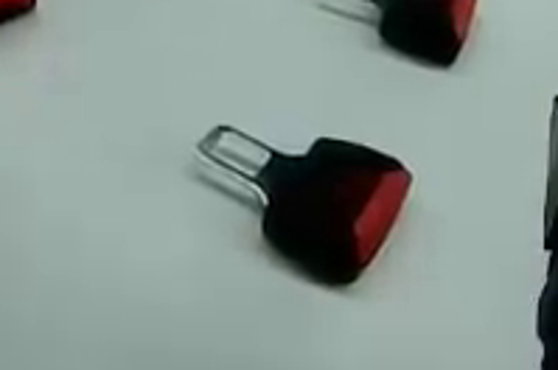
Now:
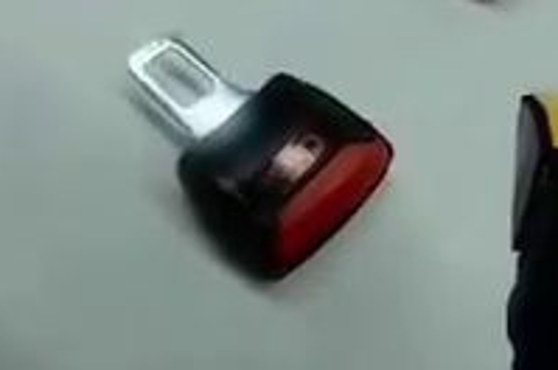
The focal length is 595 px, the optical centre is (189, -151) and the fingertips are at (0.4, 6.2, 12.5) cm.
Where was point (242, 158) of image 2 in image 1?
[313, 198]
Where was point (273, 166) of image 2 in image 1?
[337, 198]
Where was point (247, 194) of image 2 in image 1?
[319, 222]
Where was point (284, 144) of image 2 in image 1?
[340, 183]
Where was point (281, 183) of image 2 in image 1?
[346, 209]
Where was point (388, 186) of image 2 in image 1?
[411, 210]
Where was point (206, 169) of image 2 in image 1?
[288, 211]
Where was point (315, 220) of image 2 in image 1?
[371, 236]
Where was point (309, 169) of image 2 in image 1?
[362, 197]
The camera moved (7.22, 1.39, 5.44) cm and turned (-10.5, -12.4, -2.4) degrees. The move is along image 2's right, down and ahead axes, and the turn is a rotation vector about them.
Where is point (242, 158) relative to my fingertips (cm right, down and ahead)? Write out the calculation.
Match in image 1: (313, 198)
Lens distortion: too large to triangulate
Depth ≈ 15.2 cm
Right of the camera ≈ 1.5 cm
Down from the camera ≈ 8.8 cm
Offset = (right, down, depth) - fingertips = (1.5, 8.8, 15.2) - (0.4, 6.2, 12.5) = (1.1, 2.6, 2.7) cm
Between the fingers? no
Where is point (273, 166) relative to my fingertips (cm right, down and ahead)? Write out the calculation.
Match in image 1: (337, 198)
Lens distortion: too large to triangulate
Depth ≈ 14.7 cm
Right of the camera ≈ 2.3 cm
Down from the camera ≈ 8.8 cm
Offset = (right, down, depth) - fingertips = (2.3, 8.8, 14.7) - (0.4, 6.2, 12.5) = (1.9, 2.6, 2.2) cm
Between the fingers? no
